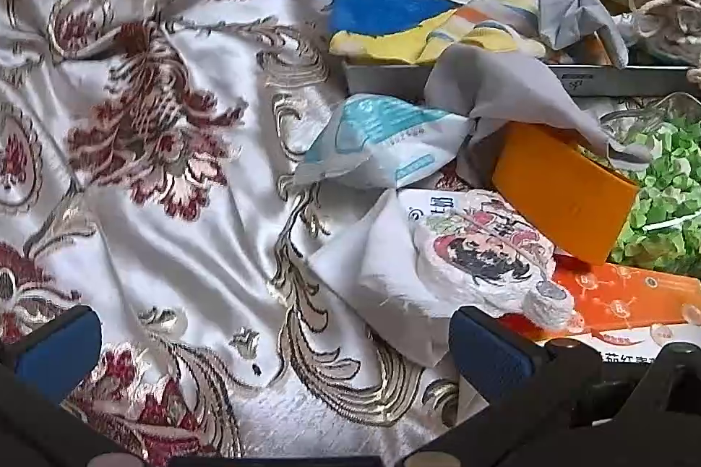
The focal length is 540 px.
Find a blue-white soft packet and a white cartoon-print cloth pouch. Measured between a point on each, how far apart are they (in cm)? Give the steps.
Blue-white soft packet: at (385, 139), depth: about 28.0 cm
White cartoon-print cloth pouch: at (479, 252), depth: about 20.4 cm
Offset in the image plane: about 5.6 cm
Depth offset = 28.0 - 20.4 = 7.6 cm
Distance = sqrt(offset in the image plane^2 + depth offset^2) = sqrt(5.6^2 + 7.6^2) = 9.4 cm
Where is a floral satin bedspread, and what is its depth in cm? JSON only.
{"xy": [37, 86], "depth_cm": 39.7}
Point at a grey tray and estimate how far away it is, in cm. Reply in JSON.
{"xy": [655, 80], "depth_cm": 31.2}
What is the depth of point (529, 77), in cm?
24.2
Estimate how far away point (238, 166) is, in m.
0.323
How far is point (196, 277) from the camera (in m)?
0.260
